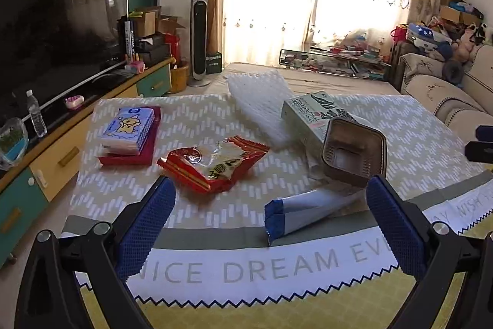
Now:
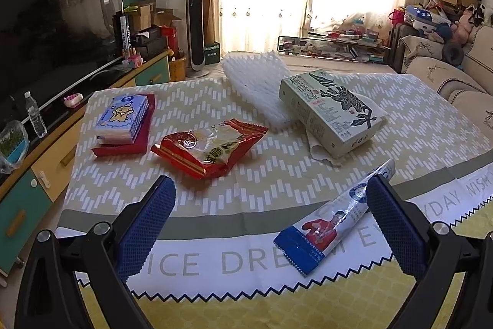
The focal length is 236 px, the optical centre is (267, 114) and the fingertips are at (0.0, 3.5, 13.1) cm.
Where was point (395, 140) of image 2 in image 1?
[391, 162]
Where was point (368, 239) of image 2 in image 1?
[361, 255]
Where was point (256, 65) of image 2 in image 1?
[260, 83]
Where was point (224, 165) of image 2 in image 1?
[227, 181]
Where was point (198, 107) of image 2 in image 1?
[203, 123]
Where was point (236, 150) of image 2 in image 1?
[239, 167]
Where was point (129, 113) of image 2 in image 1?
[136, 125]
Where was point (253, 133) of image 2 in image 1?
[256, 150]
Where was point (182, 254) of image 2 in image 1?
[186, 263]
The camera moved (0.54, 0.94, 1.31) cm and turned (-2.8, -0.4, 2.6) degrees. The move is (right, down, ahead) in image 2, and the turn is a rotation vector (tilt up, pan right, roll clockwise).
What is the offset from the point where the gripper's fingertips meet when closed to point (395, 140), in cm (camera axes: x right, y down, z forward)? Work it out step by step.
Same point in image 1: (391, 162)
Lens distortion: too large to triangulate
Depth by eye ≈ 27.8 cm
Right of the camera ≈ 16.9 cm
Down from the camera ≈ 3.5 cm
Offset = (right, down, depth) - fingertips = (16.9, 3.5, 27.8) - (0.0, 3.5, 13.1) = (16.9, 0.0, 14.7) cm
Would the fingertips close on that exact spot? no
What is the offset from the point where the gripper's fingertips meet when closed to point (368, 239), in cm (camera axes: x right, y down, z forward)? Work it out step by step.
Same point in image 1: (361, 255)
Lens distortion: too large to triangulate
Depth by eye ≈ 16.0 cm
Right of the camera ≈ 8.3 cm
Down from the camera ≈ 10.2 cm
Offset = (right, down, depth) - fingertips = (8.3, 10.2, 16.0) - (0.0, 3.5, 13.1) = (8.3, 6.7, 2.9) cm
Would the fingertips close on that exact spot? no
